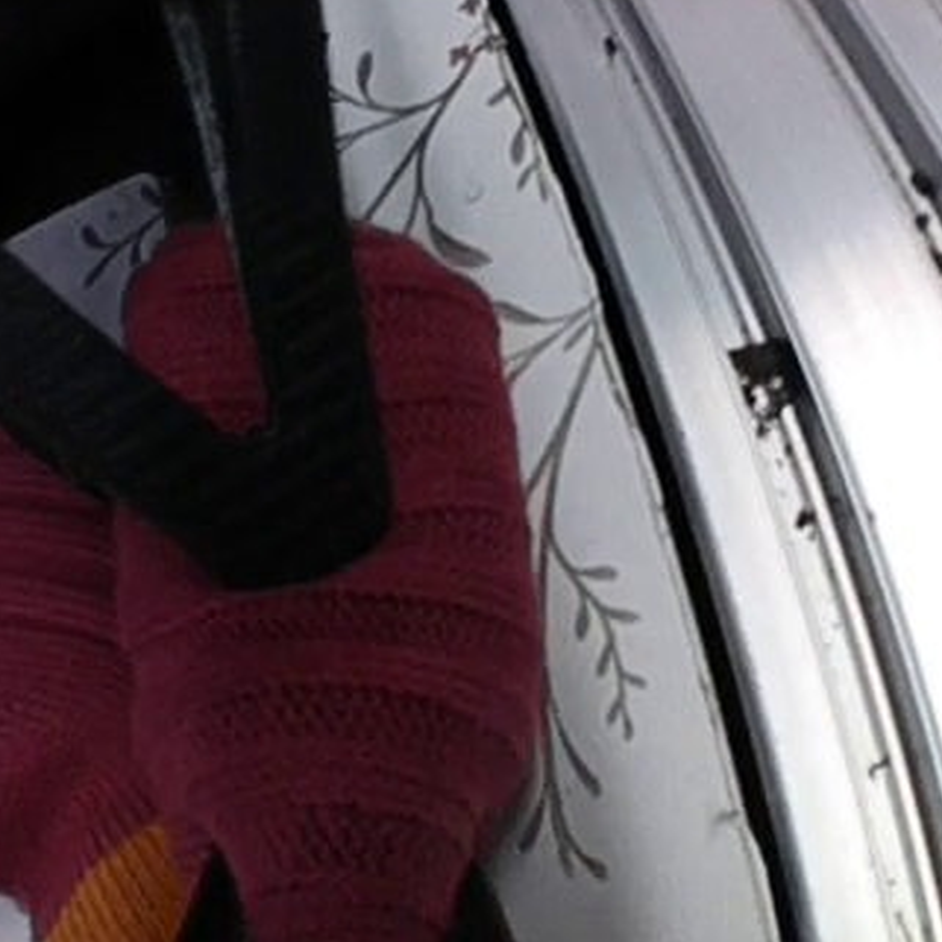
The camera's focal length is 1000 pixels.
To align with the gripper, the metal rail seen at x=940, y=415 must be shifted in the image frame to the left.
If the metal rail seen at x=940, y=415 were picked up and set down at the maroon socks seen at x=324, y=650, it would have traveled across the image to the left.
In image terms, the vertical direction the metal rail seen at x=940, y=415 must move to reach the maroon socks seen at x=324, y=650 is down.
